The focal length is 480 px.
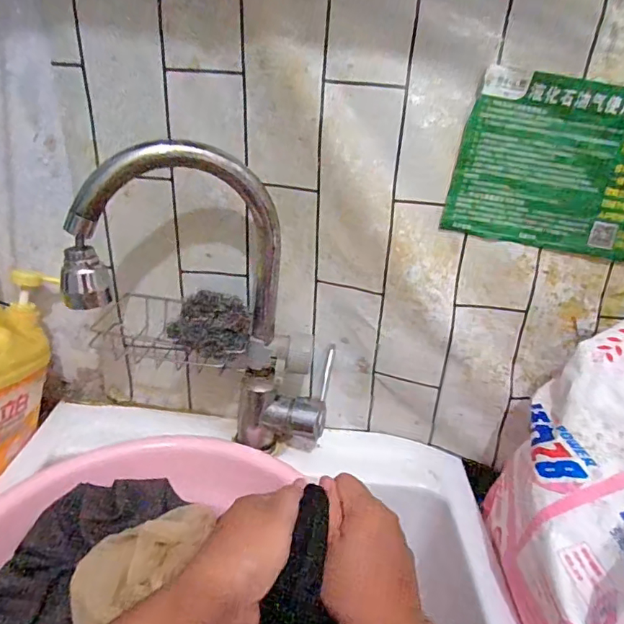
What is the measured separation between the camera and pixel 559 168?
45.0 cm

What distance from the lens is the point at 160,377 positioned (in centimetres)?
58.9

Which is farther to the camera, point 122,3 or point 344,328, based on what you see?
point 344,328

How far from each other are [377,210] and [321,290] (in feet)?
0.37

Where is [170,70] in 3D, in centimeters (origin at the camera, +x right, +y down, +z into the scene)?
(-13.1, -22.4, 44.9)

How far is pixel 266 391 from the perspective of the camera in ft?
1.71

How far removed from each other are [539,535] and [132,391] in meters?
0.46

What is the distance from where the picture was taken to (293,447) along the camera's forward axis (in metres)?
0.56

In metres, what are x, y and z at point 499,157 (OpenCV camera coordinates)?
(0.173, -0.143, 0.448)

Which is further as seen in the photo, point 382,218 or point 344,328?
point 344,328

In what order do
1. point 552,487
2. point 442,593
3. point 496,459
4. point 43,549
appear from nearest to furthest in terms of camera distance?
point 552,487 < point 43,549 < point 442,593 < point 496,459

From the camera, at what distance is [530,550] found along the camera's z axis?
38.4 cm

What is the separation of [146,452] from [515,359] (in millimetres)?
402

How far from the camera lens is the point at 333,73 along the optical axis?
432 mm

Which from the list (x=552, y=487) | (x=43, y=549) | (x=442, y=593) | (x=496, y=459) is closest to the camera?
(x=552, y=487)

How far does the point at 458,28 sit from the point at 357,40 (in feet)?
0.28

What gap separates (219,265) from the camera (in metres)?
0.53

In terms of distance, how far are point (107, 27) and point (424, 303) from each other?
1.287 feet

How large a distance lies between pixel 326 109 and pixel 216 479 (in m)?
0.40

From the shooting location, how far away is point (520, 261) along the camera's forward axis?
0.48 meters

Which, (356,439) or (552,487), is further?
(356,439)

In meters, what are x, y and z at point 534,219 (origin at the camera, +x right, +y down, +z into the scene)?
(0.214, -0.089, 0.466)

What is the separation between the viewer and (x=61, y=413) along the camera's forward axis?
1.787 ft
